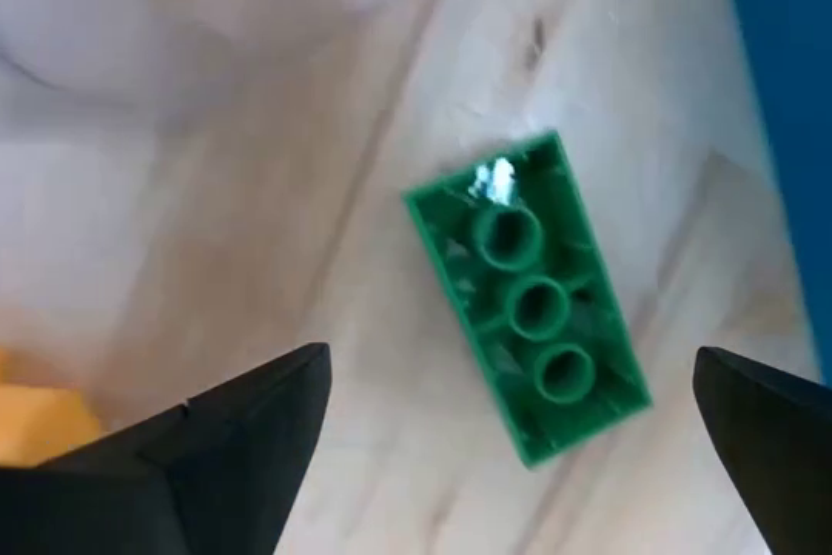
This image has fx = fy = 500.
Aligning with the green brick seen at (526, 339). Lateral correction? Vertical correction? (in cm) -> right 0.2 cm, up 0.6 cm
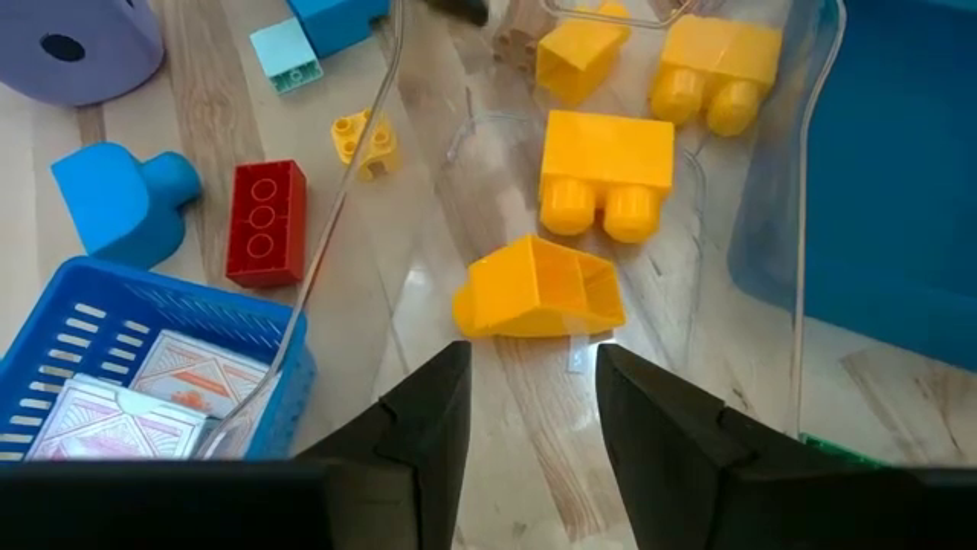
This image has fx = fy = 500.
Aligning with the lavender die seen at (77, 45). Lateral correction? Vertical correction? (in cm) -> left 24.3 cm, up 8.2 cm
